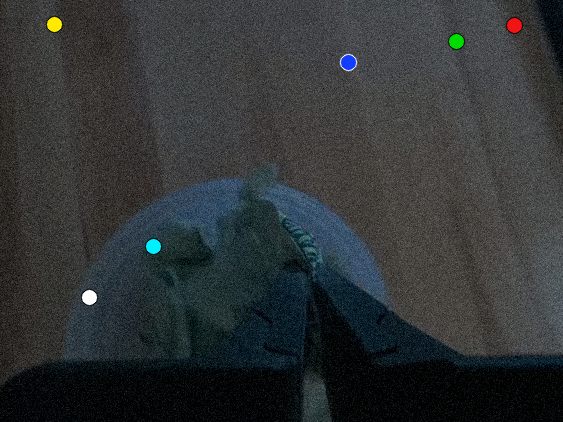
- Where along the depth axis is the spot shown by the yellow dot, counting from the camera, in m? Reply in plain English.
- That's 0.217m.
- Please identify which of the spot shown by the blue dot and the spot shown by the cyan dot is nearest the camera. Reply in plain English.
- Going with the spot shown by the cyan dot.
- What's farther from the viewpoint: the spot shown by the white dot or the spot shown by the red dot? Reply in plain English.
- The spot shown by the red dot is deeper.
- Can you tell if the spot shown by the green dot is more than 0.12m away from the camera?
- Yes.
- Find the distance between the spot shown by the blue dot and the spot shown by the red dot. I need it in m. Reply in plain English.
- ~0.164m
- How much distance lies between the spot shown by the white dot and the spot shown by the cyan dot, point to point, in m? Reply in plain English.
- 0.025m
